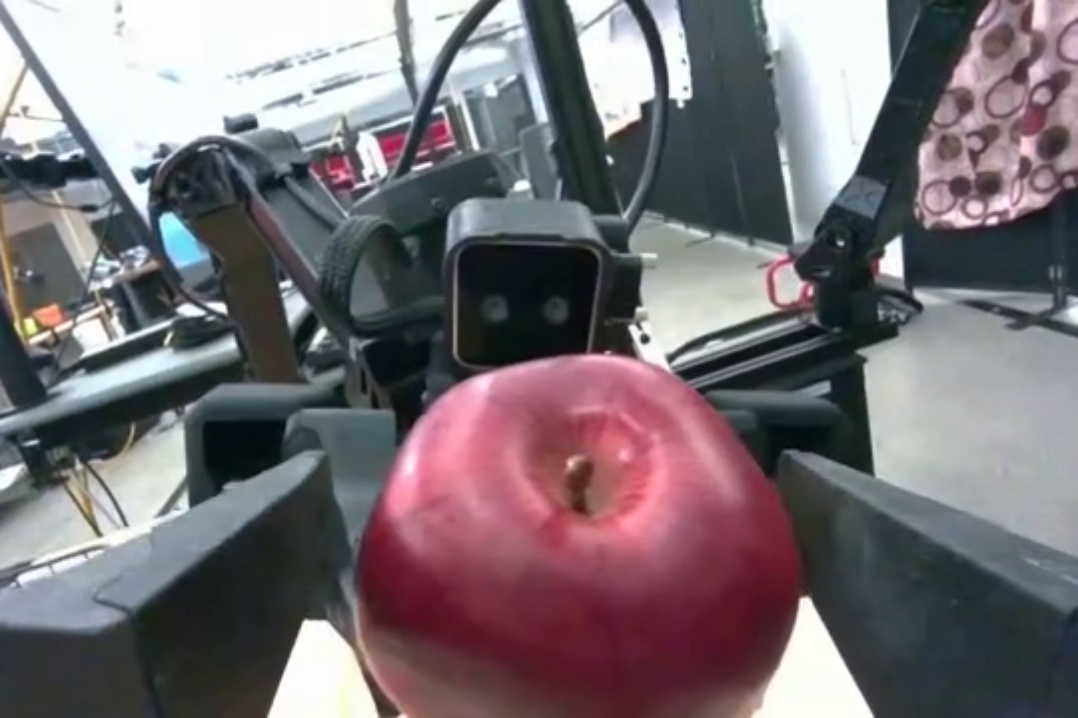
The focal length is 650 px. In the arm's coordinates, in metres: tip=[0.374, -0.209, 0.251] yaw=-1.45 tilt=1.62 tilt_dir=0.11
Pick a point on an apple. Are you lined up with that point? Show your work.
Apple: at (579, 559)
Spot straight below the gripper: (558, 478)
Error right in the image ≈ 0.001 m
Error up in the image ≈ -0.027 m
Image right, in the arm's axes = (cos(yaw), sin(yaw)) = (cos(-1.45), sin(-1.45)) = (0.121, -0.993)
Image up, in the arm's axes = (-sin(yaw), cos(yaw)) = (0.993, 0.121)
Move = error right * image right + error up * image up = 0.001 * (0.121, -0.993) + (-0.027) * (0.993, 0.121) = (-0.027, -0.004) m
New position = tip + move = (0.374, -0.209) + (-0.027, -0.004) = (0.347, -0.213) m
Length of the move = sqrt((-0.027)^2 + (-0.004)^2) = 0.027 m
Lined up (within 0.02 m)? 0.027 >= 0.02, so no
